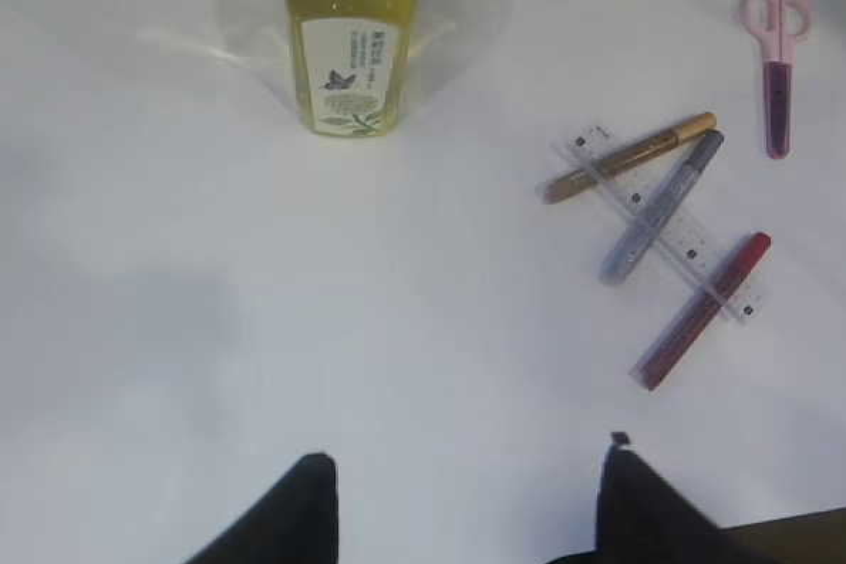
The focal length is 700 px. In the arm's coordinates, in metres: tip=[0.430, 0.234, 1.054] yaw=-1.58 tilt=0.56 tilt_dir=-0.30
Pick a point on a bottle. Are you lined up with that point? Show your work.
Bottle: at (349, 43)
Spot straight below the gripper: (370, 453)
Gap right in the picture ≈ -0.023 m
Gap up in the picture ≈ 0.187 m
Picture right, in the arm's axes = (cos(yaw), sin(yaw)) = (cos(-1.58), sin(-1.58)) = (-0.009, -1.000)
Picture up, in the arm's axes = (-sin(yaw), cos(yaw)) = (1.000, -0.009)
Move = gap right × picture right + gap up × picture up = -0.023 × (-0.009, -1.000) + 0.187 × (1.000, -0.009) = (0.187, 0.021) m
Goal = tip + move = (0.430, 0.234) + (0.187, 0.021) = (0.617, 0.255) m
Distance to move = √(0.187² + 0.021²) = 0.188 m
Lined up (within 0.02 m)? 0.188 ≥ 0.02, so no
